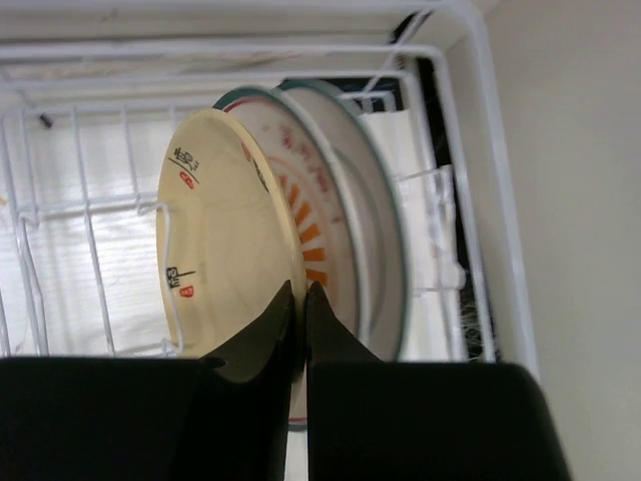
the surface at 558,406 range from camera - 13.5in.
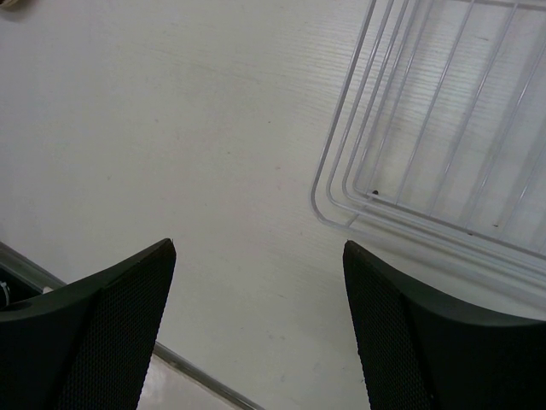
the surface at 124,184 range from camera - 18.6in.
